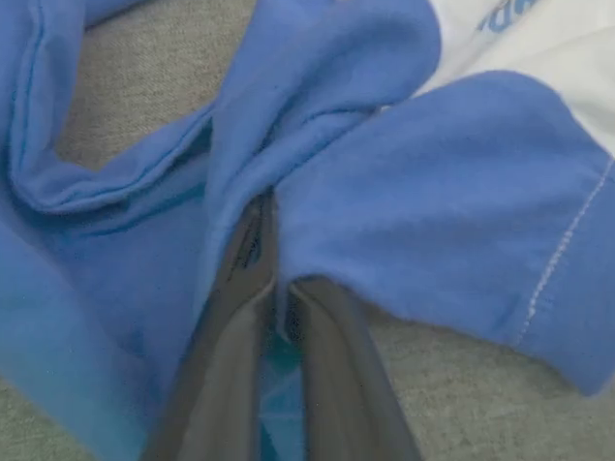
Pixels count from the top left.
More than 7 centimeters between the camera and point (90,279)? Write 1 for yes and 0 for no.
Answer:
1
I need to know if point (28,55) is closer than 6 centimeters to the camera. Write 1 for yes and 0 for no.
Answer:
0
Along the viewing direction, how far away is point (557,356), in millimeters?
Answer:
I'd say 122 millimeters.
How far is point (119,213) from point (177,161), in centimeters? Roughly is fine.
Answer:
Around 2 centimeters.
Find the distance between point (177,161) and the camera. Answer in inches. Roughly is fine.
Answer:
It's about 5 inches away.
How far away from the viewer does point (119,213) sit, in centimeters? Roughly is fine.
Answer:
Point (119,213) sits about 12 centimeters away.
